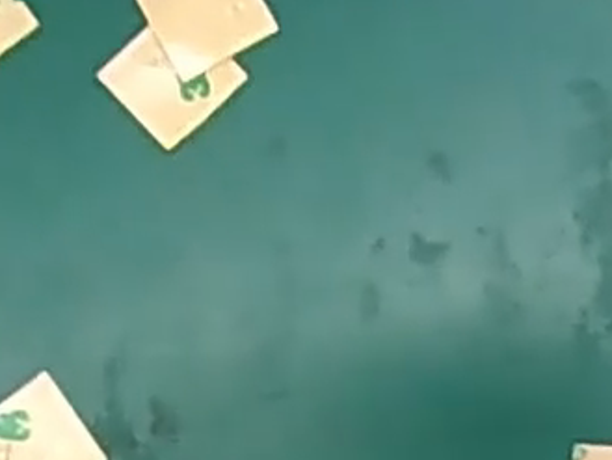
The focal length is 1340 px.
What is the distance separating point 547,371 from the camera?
0.584ft

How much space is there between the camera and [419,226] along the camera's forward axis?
0.18 meters

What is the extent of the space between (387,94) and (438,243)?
2.2 cm

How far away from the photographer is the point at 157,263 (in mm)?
185

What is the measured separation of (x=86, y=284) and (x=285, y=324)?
28 millimetres

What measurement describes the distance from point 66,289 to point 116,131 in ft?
0.07

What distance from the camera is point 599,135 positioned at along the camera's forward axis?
0.18 m

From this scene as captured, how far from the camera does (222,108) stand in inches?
7.39

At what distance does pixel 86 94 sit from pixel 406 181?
0.05m

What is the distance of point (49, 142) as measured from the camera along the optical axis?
0.619 feet

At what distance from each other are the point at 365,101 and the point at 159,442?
5.5cm

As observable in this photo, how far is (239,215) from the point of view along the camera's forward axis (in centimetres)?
18.5

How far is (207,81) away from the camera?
188 mm

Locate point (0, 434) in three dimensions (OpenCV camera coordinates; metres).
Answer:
(-0.042, 0.028, 0.183)

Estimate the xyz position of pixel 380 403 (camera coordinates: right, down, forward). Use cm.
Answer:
(1.0, 2.3, 17.9)

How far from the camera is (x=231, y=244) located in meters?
0.18

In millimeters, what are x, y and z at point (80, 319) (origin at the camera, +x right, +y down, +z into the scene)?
(-31, 12, 184)
